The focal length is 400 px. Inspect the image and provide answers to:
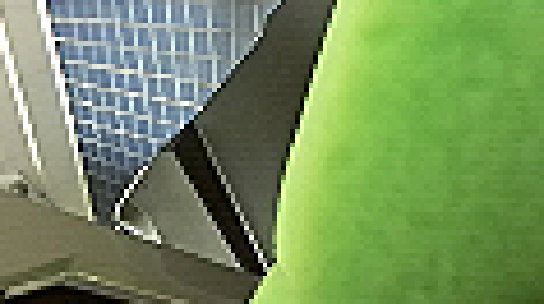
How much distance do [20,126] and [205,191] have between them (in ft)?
2.601

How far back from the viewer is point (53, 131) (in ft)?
3.688

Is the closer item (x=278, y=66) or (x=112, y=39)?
(x=278, y=66)

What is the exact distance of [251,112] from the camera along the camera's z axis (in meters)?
0.443

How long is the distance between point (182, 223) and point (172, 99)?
0.405m

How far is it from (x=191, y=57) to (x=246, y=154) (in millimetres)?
407

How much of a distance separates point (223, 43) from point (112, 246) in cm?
56.0

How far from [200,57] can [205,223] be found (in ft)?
1.296

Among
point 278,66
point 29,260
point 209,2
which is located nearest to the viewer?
point 29,260

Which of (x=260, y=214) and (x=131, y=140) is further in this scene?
(x=131, y=140)

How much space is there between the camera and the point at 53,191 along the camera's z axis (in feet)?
3.822

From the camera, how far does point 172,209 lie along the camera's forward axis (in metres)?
0.545

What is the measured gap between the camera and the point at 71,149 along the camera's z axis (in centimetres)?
117.4

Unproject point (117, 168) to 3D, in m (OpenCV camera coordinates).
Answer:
(-0.407, 0.042, 1.101)

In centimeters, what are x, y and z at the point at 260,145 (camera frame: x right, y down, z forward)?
(-1.2, -0.8, 45.3)

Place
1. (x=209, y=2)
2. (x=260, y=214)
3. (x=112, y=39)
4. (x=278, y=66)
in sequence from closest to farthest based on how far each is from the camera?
(x=278, y=66) → (x=260, y=214) → (x=209, y=2) → (x=112, y=39)

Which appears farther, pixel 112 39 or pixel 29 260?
pixel 112 39

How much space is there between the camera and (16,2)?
38.75 inches

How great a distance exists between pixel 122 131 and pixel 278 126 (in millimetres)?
713

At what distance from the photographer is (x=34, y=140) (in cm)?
109.3

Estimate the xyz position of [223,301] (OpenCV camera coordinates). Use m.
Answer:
(-0.031, 0.099, 0.271)

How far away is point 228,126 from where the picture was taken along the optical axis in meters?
0.476

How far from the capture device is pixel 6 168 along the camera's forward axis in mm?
1058
